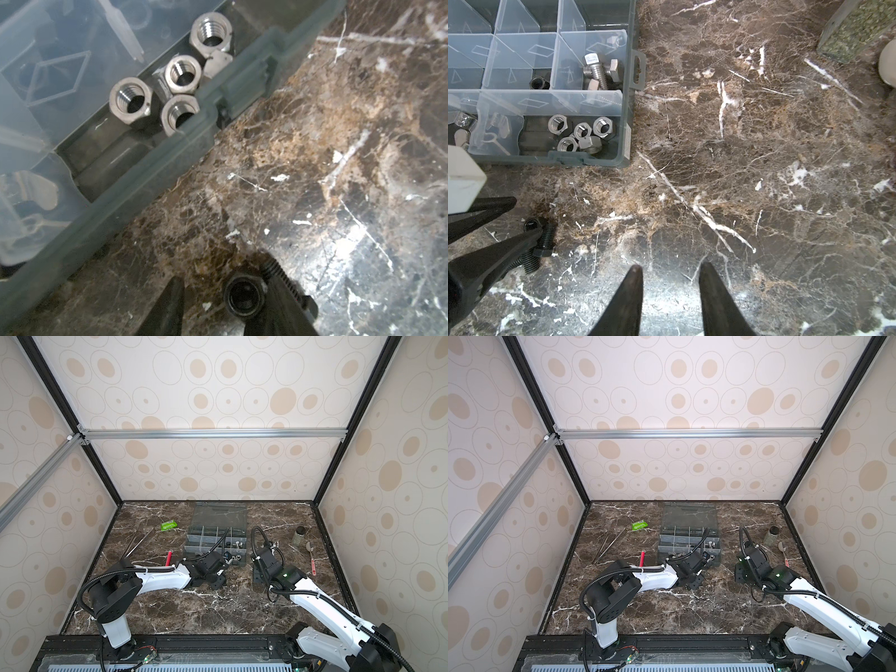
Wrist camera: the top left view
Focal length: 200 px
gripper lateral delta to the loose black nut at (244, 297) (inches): right: 0.4
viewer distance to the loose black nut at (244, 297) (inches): 4.1
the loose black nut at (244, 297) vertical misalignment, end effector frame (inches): down: 0.5
